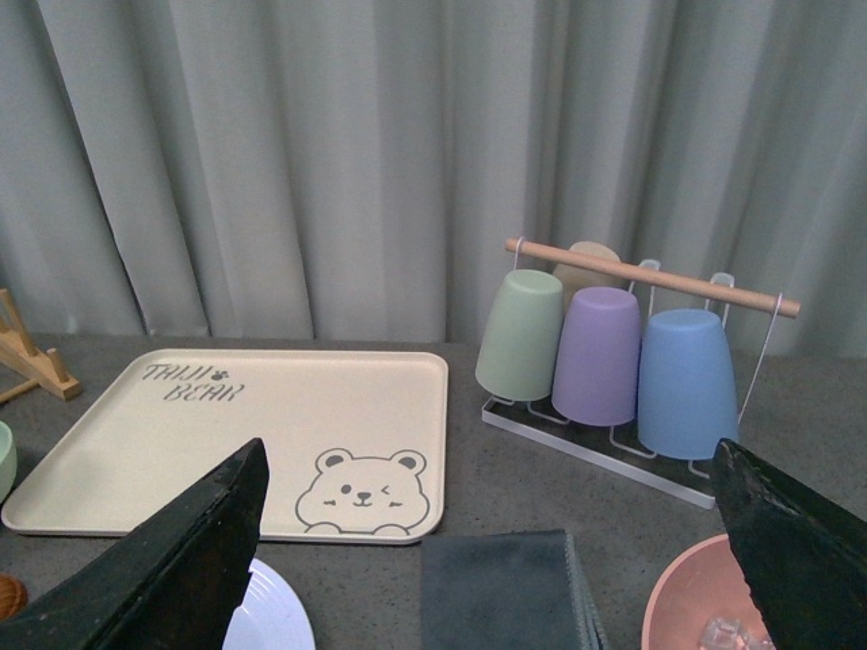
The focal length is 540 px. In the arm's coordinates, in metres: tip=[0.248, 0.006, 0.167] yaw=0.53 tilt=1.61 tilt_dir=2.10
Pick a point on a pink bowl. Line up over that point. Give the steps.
Pink bowl: pixel (675, 608)
Spot straight below the gripper: below the picture
Error right in the picture ≈ 0.128 m
Error up in the picture ≈ 0.125 m
Picture right, in the arm's axes = (cos(yaw), sin(yaw)) = (cos(0.53), sin(0.53)) = (0.863, 0.506)
Picture up, in the arm's axes = (-sin(yaw), cos(yaw)) = (-0.506, 0.863)
Move = error right × picture right + error up × picture up = 0.128 × (0.863, 0.506) + 0.125 × (-0.506, 0.863) = (0.047, 0.173) m
Goal = tip + move = (0.248, 0.006) + (0.047, 0.173) = (0.295, 0.179) m
Length of the move = √(0.047² + 0.173²) = 0.179 m
Lined up to begin with (within 0.02 m)? 0.179 ≥ 0.02, so no
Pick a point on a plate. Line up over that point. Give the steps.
Plate: pixel (268, 622)
Spot straight below the gripper: below the picture
Error right in the picture ≈ -0.124 m
Error up in the picture ≈ 0.143 m
Picture right, in the arm's axes = (cos(yaw), sin(yaw)) = (cos(0.53), sin(0.53)) = (0.863, 0.506)
Picture up, in the arm's axes = (-sin(yaw), cos(yaw)) = (-0.506, 0.863)
Move = error right × picture right + error up × picture up = -0.124 × (0.863, 0.506) + 0.143 × (-0.506, 0.863) = (-0.179, 0.061) m
Goal = tip + move = (0.248, 0.006) + (-0.179, 0.061) = (0.069, 0.067) m
Length of the move = √((-0.179)² + 0.061²) = 0.189 m
Lined up to begin with (within 0.02 m)? 0.189 ≥ 0.02, so no
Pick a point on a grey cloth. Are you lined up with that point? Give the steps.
Grey cloth: pixel (510, 589)
Spot straight below the gripper: below the picture
Error right in the picture ≈ 0.038 m
Error up in the picture ≈ 0.178 m
Picture right, in the arm's axes = (cos(yaw), sin(yaw)) = (cos(0.53), sin(0.53)) = (0.863, 0.506)
Picture up, in the arm's axes = (-sin(yaw), cos(yaw)) = (-0.506, 0.863)
Move = error right × picture right + error up × picture up = 0.038 × (0.863, 0.506) + 0.178 × (-0.506, 0.863) = (-0.057, 0.173) m
Goal = tip + move = (0.248, 0.006) + (-0.057, 0.173) = (0.191, 0.179) m
Length of the move = √((-0.057)² + 0.173²) = 0.182 m
Lined up (within 0.02 m)? 0.182 ≥ 0.02, so no
